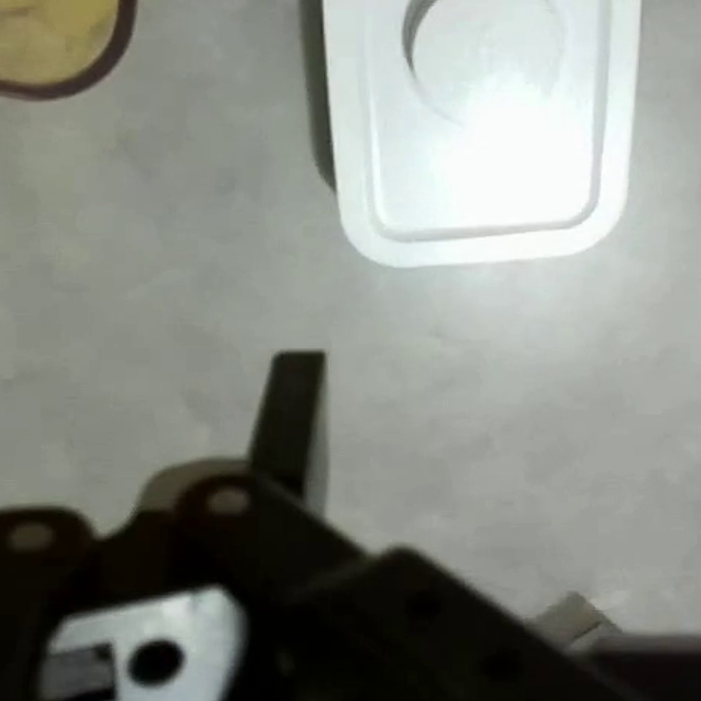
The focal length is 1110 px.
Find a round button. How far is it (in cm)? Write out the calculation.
Pixel: (485, 41)
Opposite edges: (414, 70), (558, 20)
Span in the image = sqrt((558 - 414)^2 + (70 - 20)^2) = 152 px
Actual span ≈ 5.5 cm
Distance from the camera = focal length * actual span / span in the image = 1110 * 5.5 / 152 = 40.2 cm
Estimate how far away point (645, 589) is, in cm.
52.7
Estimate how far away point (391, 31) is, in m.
0.399
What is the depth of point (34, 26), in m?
0.384
